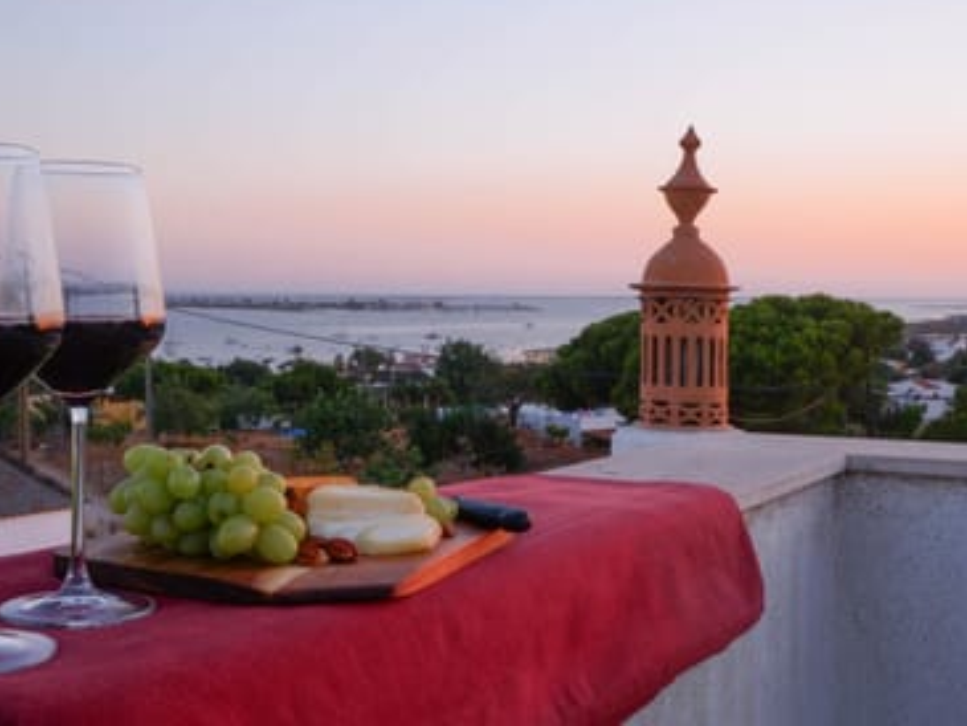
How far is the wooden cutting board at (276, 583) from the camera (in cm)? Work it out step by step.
Edge pixels: (87, 554), (507, 546)
Physical size ≈ 34.9 cm
Apparent size = √((507 − 87)² + (554 − 546)²) = 420 px
Focal length ≈ 1270 px
Depth = focal length × physical size ÷ apparent size = 1270 × 34.9 ÷ 420 = 105.5 cm
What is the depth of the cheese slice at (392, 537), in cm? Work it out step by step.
Edge pixels: (352, 542), (443, 533)
Physical size ≈ 8.3 cm
Apparent size = √((443 − 352)² + (542 − 533)²) = 91 px
Depth = focal length × physical size ÷ apparent size = 1270 × 8.3 ÷ 91 = 115.8 cm
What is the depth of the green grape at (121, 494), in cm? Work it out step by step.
Edge pixels: (123, 478), (119, 515)
Physical size ≈ 3.2 cm
Apparent size = √((123 − 119)² + (515 − 478)²) = 37 px
Depth = focal length × physical size ÷ apparent size = 1270 × 3.2 ÷ 37 = 109.8 cm
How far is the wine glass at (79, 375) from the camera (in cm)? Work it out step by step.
Edge pixels: (94, 161), (73, 630)
Physical size ≈ 36.0 cm
Apparent size = √((94 − 73)² + (630 − 161)²) = 469 px
Depth = focal length × physical size ÷ apparent size = 1270 × 36.0 ÷ 469 = 97.5 cm
